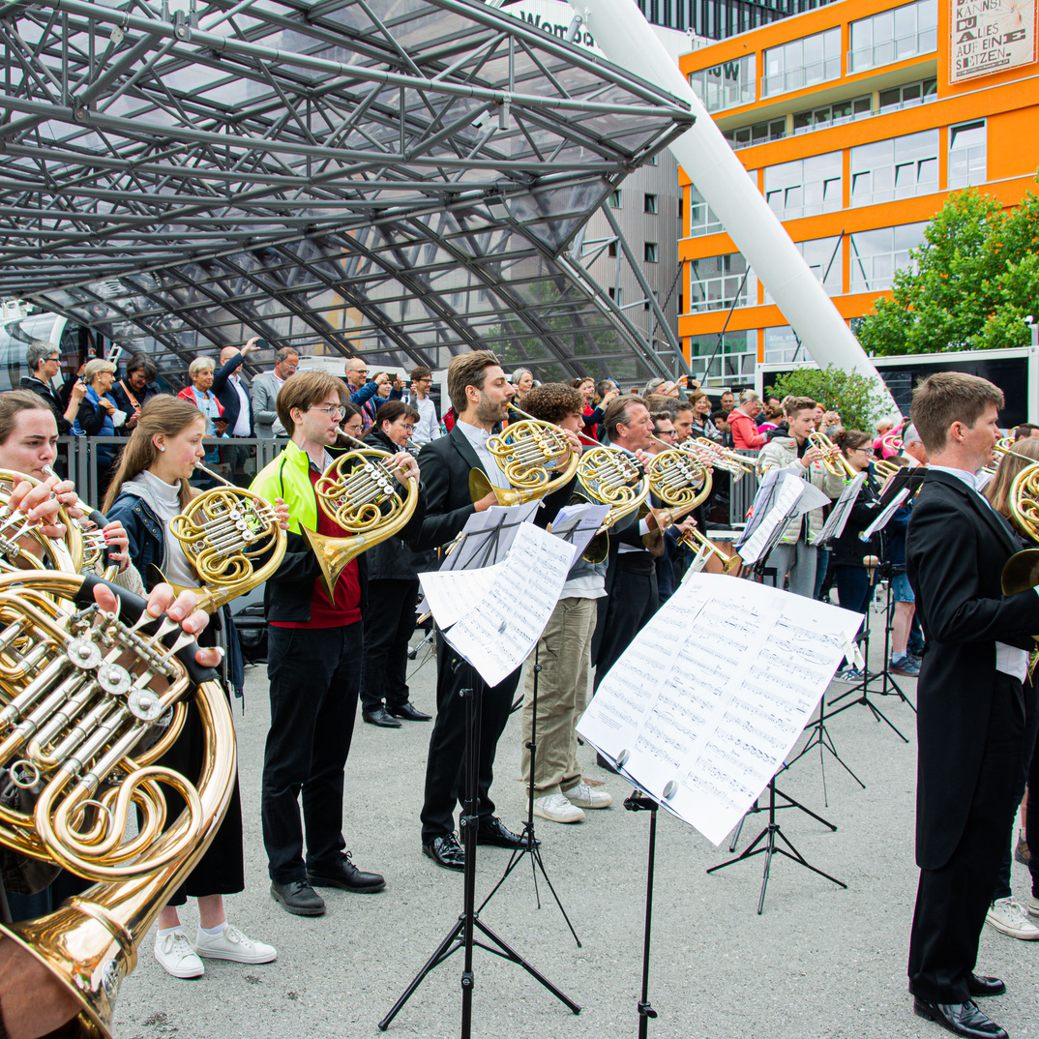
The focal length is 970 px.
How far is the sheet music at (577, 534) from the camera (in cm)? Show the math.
Edge pixels: (609, 507), (571, 561)
Real span ≈ 27.8 cm
Apparent span = sqrt((609 - 571)^2 + (561 - 507)^2) = 66 px
Depth = focal length * real span / apparent span = 970 * 27.8 / 66 = 408.6 cm
